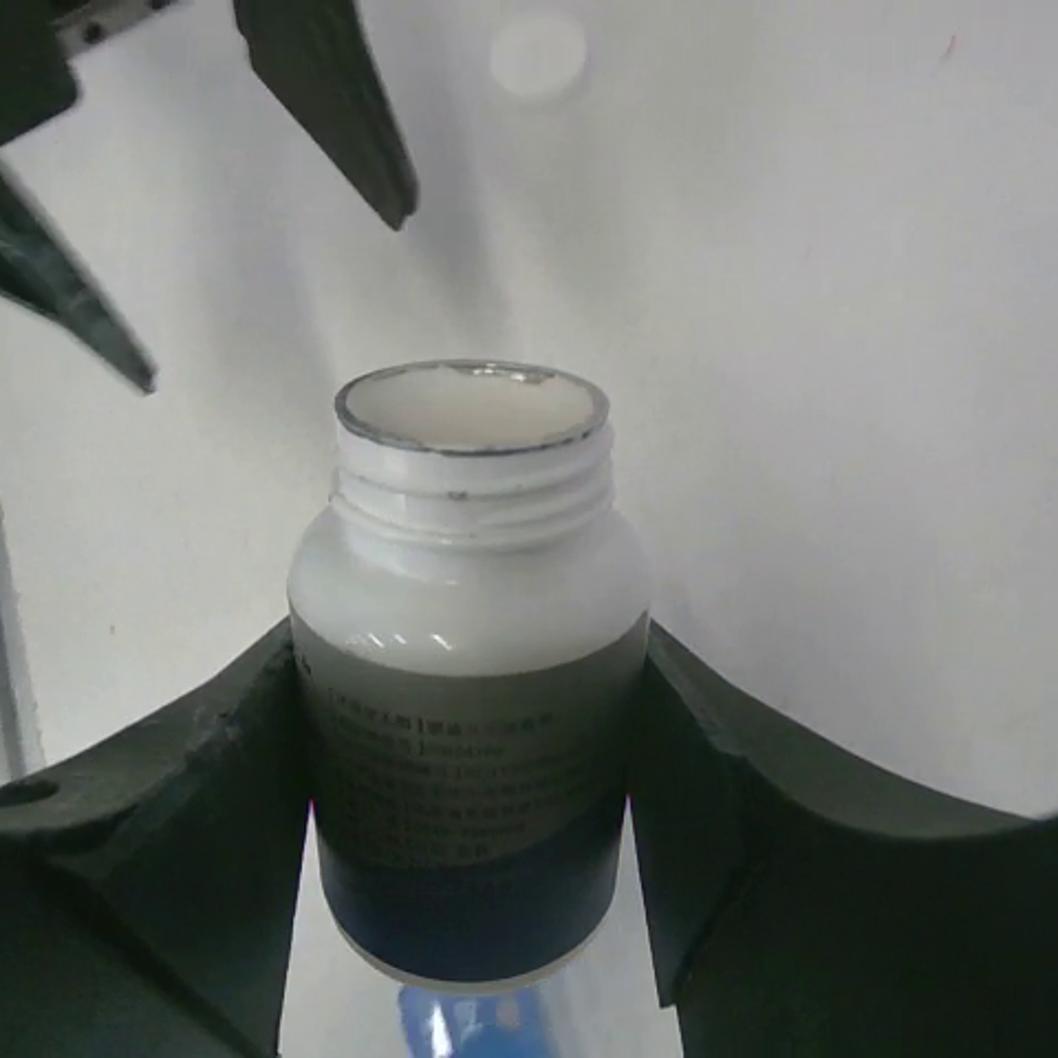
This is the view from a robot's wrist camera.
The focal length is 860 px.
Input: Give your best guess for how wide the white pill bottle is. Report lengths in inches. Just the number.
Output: 1.7
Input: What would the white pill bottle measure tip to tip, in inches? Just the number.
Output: 3.5
